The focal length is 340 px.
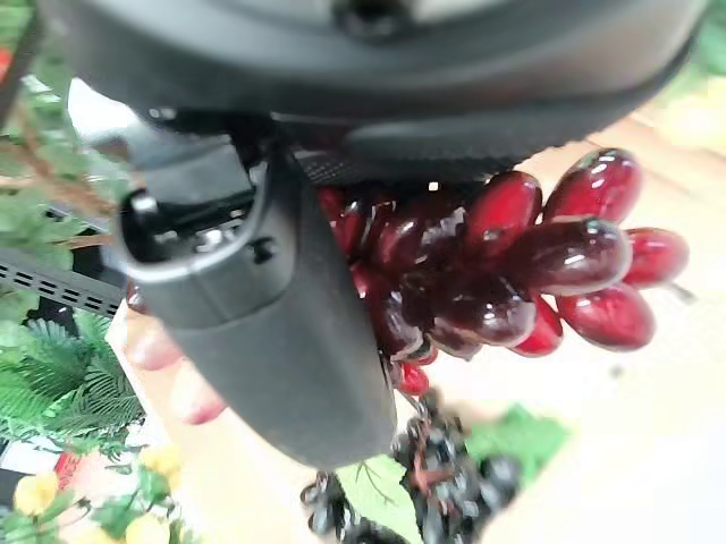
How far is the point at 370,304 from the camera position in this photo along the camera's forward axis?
10.1 cm

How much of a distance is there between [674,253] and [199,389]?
0.15 m

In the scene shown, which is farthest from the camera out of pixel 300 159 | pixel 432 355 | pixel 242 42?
pixel 432 355

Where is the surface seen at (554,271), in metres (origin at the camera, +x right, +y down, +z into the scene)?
(0.044, -0.002, 0.077)

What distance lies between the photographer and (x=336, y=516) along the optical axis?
0.919 feet

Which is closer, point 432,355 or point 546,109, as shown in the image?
point 546,109

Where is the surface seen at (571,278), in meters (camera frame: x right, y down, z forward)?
(0.047, -0.001, 0.075)

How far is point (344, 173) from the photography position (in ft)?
0.29

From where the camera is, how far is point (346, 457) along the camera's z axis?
0.09 metres

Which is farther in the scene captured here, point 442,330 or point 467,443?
point 467,443

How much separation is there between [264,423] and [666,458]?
22.0 cm

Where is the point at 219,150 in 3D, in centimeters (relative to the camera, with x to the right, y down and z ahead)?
(-2.1, -1.9, 5.1)

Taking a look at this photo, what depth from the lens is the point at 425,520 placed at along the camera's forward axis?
23.4cm

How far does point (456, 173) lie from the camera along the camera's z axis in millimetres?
93

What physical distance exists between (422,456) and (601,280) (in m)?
0.23

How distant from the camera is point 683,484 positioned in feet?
0.54

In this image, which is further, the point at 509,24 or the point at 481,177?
the point at 481,177

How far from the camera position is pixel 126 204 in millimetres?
57

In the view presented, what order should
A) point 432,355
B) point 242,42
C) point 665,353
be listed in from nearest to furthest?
point 242,42, point 432,355, point 665,353

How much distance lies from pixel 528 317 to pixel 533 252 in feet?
0.05

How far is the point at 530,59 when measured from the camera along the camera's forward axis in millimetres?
43

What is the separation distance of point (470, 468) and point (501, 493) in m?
0.02

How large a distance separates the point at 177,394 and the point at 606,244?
0.417 ft
